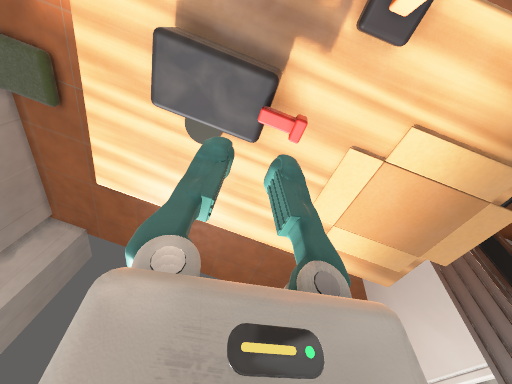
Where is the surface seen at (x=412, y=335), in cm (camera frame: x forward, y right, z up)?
(92.6, 64.8, -59.4)

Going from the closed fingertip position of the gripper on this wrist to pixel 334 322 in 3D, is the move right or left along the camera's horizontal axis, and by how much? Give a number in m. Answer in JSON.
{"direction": "right", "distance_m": 0.021}

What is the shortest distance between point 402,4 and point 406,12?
1.1cm

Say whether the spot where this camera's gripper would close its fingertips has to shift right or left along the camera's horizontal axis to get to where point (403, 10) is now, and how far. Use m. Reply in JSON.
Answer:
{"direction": "right", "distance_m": 0.126}

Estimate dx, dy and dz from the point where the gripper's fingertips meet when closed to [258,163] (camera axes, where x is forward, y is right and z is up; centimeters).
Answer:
(20.8, 0.7, 2.7)

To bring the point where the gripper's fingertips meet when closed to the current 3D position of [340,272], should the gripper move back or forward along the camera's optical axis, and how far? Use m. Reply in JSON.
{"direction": "back", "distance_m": 0.041}

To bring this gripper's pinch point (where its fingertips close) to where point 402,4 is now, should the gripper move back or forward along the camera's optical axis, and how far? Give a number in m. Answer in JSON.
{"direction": "forward", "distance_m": 0.059}

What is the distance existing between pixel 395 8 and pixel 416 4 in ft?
0.06

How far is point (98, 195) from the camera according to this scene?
1.46 metres

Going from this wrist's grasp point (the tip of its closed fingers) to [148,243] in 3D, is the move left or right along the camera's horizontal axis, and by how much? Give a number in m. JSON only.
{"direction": "left", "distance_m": 0.028}

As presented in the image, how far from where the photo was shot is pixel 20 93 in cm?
105.4

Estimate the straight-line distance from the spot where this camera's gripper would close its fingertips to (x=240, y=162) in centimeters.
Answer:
21.5

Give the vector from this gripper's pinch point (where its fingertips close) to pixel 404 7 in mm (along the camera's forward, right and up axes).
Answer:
(61, 125, 136)

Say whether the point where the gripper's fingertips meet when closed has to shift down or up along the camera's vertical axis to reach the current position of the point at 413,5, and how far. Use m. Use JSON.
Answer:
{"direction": "up", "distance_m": 0.133}

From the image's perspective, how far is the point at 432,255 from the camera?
0.37 meters

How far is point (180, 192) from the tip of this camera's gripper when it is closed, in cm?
4.9

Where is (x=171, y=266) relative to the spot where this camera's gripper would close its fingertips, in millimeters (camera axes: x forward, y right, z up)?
(-61, -20, -36)

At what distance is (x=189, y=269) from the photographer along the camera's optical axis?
0.06 metres

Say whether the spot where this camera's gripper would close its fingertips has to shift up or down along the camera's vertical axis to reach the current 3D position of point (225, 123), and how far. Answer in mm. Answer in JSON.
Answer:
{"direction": "up", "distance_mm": 61}
